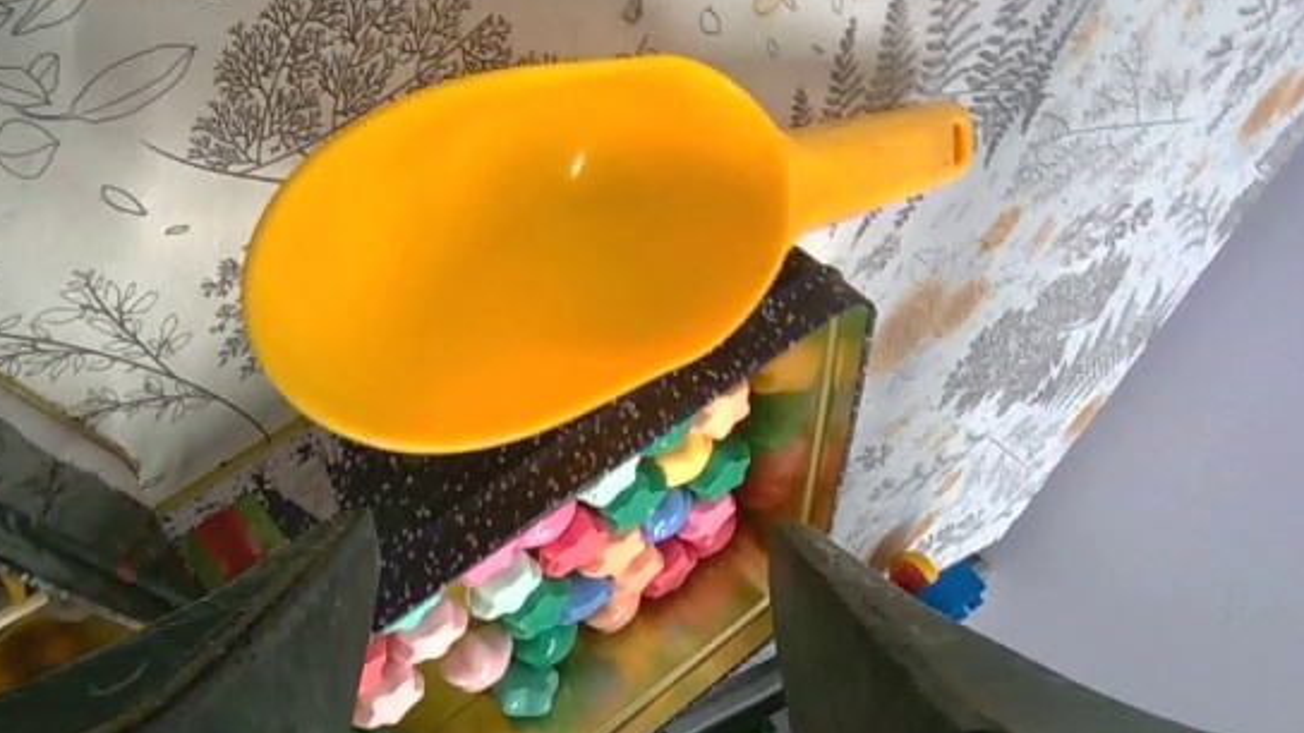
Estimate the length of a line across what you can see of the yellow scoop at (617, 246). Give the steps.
Actual span ≈ 6.1 cm
Edges: (545, 65), (667, 370)
Apparent span = √((667 − 545)² + (370 − 65)²) = 328 px
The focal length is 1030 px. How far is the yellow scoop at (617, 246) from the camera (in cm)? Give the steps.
Depth = focal length × actual span / apparent span = 1030 × 6.1 / 328 = 19.2 cm
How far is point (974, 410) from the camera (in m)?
0.535
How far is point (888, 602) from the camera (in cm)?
10.5
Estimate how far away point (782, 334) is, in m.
0.226
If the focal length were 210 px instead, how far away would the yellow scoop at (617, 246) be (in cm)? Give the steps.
Depth = focal length × actual span / apparent span = 210 × 6.1 / 328 = 3.9 cm
